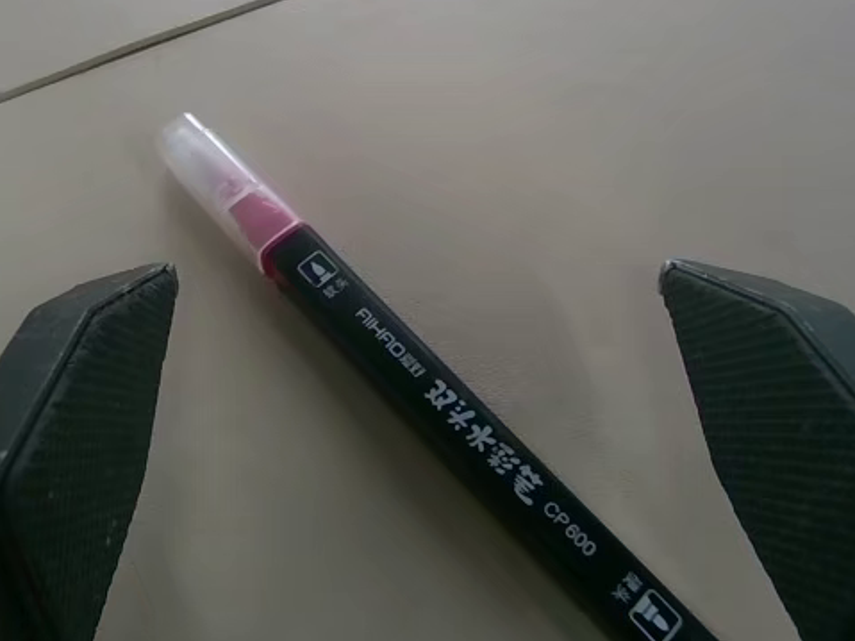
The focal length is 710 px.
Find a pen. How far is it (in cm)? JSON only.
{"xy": [482, 454], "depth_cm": 10.5}
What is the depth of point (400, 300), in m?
0.12
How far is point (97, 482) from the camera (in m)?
0.07
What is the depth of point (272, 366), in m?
0.12
